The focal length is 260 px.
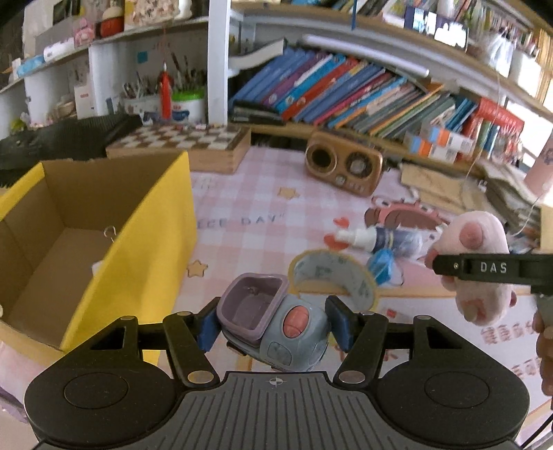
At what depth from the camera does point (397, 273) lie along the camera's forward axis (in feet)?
0.980

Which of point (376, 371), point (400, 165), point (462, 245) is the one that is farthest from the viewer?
point (400, 165)

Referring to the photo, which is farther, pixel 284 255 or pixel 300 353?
pixel 284 255

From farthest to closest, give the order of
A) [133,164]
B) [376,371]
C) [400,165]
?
[400,165] > [133,164] > [376,371]

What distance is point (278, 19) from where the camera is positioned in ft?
1.457

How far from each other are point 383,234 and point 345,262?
85 millimetres

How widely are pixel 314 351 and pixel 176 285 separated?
0.179 m

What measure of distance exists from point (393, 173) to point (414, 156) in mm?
94

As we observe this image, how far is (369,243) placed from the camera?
30.7cm

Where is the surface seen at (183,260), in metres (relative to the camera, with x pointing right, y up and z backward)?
(-0.101, -0.023, -0.263)

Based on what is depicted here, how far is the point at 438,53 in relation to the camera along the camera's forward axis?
413mm

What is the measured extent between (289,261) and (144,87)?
2.349 feet

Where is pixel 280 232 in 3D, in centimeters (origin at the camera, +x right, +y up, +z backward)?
(0.4, 0.8, -33.9)

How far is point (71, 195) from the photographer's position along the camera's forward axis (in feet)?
0.859

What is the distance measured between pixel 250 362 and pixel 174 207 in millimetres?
155

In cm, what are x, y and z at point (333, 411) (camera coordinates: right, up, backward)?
(1.3, -3.9, -4.8)

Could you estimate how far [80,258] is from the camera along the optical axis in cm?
26.7

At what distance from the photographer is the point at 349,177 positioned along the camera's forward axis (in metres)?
0.415

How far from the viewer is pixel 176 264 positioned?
0.243m

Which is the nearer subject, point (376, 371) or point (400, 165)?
point (376, 371)

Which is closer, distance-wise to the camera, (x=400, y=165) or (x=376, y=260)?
(x=376, y=260)

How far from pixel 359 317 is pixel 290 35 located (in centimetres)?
76.5

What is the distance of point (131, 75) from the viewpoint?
2.124ft
